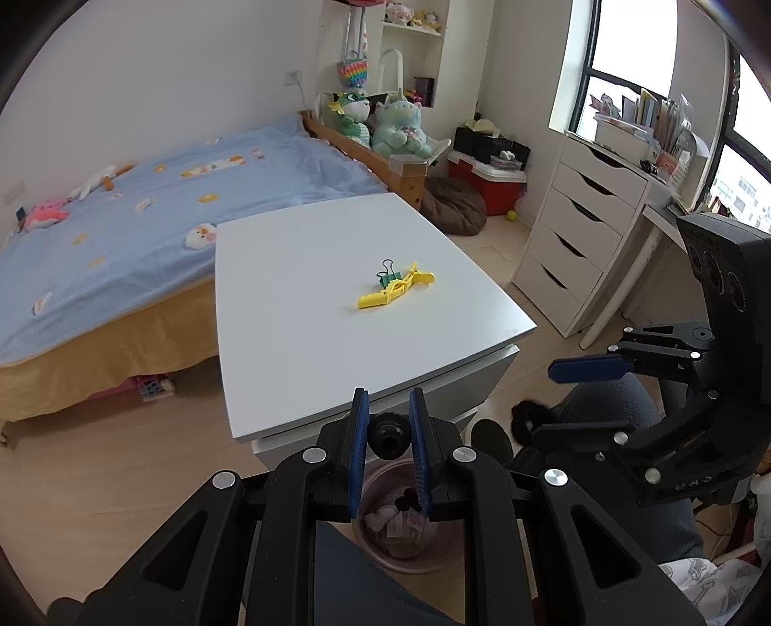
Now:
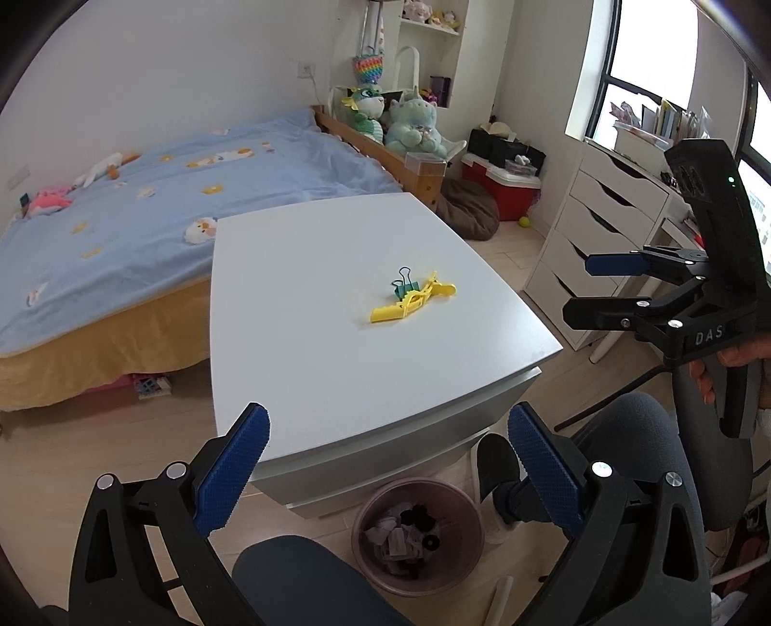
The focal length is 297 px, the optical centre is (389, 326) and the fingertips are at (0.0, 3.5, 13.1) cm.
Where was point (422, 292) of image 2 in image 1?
[404, 280]
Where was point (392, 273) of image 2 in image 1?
[377, 265]
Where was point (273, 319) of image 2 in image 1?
[273, 312]
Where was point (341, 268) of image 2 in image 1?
[331, 264]
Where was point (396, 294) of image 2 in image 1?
[381, 283]
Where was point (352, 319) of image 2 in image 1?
[341, 307]
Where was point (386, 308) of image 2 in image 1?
[371, 296]
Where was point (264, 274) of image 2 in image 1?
[263, 273]
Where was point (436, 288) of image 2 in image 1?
[416, 277]
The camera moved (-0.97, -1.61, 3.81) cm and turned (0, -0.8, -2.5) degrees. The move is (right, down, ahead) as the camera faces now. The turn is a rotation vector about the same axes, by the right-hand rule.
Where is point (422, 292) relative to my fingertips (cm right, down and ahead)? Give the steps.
Match in image 1: (404, 280)
Lens distortion: small
Corrected for the turn = (404, 280) rotated by (0, 0.8, 2.5) degrees = (410, 281)
Disparity in x = 410 - 422 = -12 px
Pixels from centre = 410 - 389 = 21 px
Depth = (focal length * move right - pixels from centre * move ahead) / disparity = (297 * (-0.97) - 21 * 3.81) / (-12) = (-288.09 - 80.01) / (-12) = -368.1 / (-12) = 30.7 cm
Right of the camera = (x - centre x) * depth / focal length = (422 - 389) * 30.7 / 297 = 3.4 cm
Down from the camera = (y - centre y) * depth / focal length = (292 - 326) * 30.7 / 297 = -3.5 cm
From the fingertips = (right, down, depth) - fingertips = (3.4, -3.5, 30.7) - (0.0, 3.5, 13.1) = (3.4, -7.0, 17.6) cm
Between the fingers? no
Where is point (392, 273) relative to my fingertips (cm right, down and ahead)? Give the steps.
Match in image 1: (377, 265)
Lens distortion: small
Corrected for the turn = (377, 265) rotated by (0, 0.8, 2.5) degrees = (384, 265)
Disparity in x = 384 - 392 = -8 px, too small to triangulate
Estimated depth ~ 33.9 cm
Right of the camera ~ 0.4 cm
Down from the camera ~ -6.2 cm
From the fingertips = (right, down, depth) - fingertips = (0.4, -6.2, 33.9) - (0.0, 3.5, 13.1) = (0.4, -9.7, 20.8) cm
Between the fingers? no
